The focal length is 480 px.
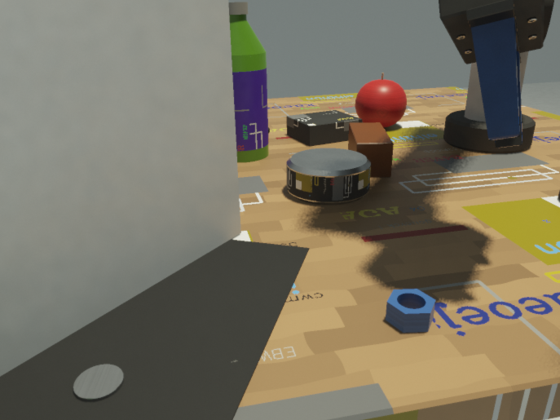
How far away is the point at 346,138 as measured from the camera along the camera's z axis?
67.5 cm

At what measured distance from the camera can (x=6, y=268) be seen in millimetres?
244

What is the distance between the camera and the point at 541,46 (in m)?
0.337

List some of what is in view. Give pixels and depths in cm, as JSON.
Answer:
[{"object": "coin", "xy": [99, 382], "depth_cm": 24.6}, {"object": "can", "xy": [328, 176], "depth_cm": 45.0}, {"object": "box", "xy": [320, 127], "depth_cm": 65.1}, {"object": "nut", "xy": [409, 316], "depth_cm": 28.1}]

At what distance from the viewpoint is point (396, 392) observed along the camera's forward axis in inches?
9.53

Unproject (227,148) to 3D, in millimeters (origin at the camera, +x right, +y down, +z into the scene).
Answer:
(-41, -47, 371)

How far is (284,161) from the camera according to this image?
595mm

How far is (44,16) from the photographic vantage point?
9.18 inches

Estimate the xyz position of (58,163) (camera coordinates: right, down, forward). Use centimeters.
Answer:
(-12.0, -2.5, 25.6)

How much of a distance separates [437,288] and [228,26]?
9.23 inches

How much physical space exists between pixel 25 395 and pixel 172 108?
0.187m

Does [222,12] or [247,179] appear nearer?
[222,12]

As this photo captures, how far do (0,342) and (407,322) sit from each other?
0.738 ft

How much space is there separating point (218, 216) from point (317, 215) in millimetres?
105

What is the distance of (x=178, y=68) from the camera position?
312 millimetres

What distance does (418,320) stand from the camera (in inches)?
11.11

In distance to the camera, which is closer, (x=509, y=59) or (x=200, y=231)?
(x=509, y=59)
